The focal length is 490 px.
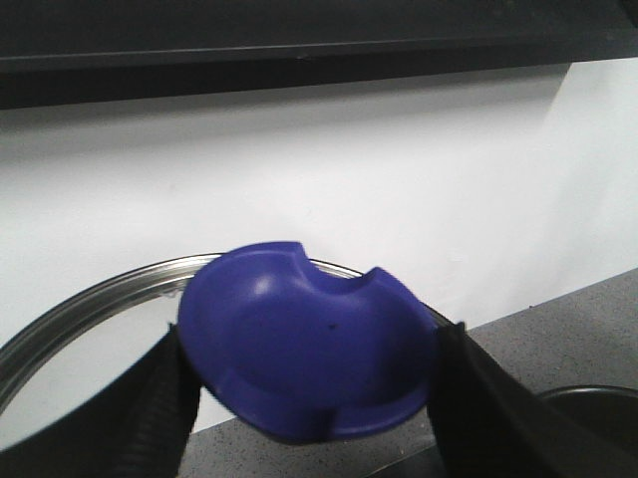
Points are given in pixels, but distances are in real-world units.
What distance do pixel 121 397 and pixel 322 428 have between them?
38mm

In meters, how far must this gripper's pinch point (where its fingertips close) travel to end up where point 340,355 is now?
0.006

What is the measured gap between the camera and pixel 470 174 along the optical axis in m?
0.454

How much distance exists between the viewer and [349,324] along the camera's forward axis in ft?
0.415

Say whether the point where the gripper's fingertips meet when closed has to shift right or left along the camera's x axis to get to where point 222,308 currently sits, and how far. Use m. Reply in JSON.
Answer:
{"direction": "left", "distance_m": 0.023}

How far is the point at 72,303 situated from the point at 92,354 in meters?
0.213

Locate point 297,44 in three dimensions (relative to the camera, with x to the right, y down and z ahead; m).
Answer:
(-0.012, -0.093, 0.262)

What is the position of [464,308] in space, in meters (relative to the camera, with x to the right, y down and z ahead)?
(0.157, 0.097, 0.536)

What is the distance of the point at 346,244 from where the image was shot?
0.419m

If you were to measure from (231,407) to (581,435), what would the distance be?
6.0cm

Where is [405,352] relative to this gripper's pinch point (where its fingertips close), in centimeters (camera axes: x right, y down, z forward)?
(2.1, -0.2, 0.0)

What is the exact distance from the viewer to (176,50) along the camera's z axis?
0.775 feet

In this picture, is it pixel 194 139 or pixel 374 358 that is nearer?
pixel 374 358

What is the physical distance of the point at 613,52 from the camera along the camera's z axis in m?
0.376

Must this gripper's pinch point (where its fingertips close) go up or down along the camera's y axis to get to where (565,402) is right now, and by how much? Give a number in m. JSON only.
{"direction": "down", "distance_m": 0.078}

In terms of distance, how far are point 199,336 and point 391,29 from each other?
23.6 centimetres

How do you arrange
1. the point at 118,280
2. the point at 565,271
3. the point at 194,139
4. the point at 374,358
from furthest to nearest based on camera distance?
the point at 565,271 > the point at 194,139 > the point at 118,280 > the point at 374,358

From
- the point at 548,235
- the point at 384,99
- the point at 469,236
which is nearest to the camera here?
the point at 384,99

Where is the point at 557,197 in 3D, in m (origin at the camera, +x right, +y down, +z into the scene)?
(0.254, -0.023, 0.528)

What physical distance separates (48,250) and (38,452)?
0.903 ft

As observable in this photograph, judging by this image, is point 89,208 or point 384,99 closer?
point 89,208

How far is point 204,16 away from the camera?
9.77 inches

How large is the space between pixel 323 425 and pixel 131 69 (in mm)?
192

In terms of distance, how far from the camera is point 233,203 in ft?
1.158

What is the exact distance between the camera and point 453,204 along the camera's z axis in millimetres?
460

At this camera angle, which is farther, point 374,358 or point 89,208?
point 89,208

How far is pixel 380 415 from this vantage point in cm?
9.7
